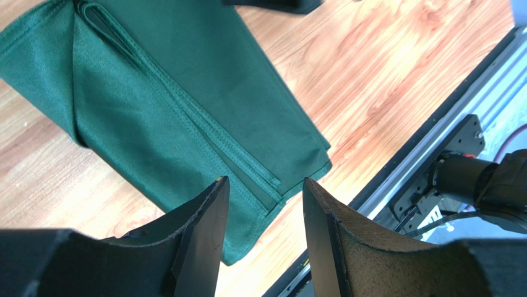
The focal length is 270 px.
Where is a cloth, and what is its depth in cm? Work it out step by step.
Pixel: (149, 74)
Opposite edges: (110, 164), (237, 16)
Span in pixels = sqrt((237 - 110)**2 + (164 - 16)**2) = 195 px
Actual span ~ 16.4 cm
Depth = focal length * actual span / span in pixels = 270 * 16.4 / 195 = 22.7 cm
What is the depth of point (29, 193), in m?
0.196
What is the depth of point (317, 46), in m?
0.273
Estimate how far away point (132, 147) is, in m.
0.215
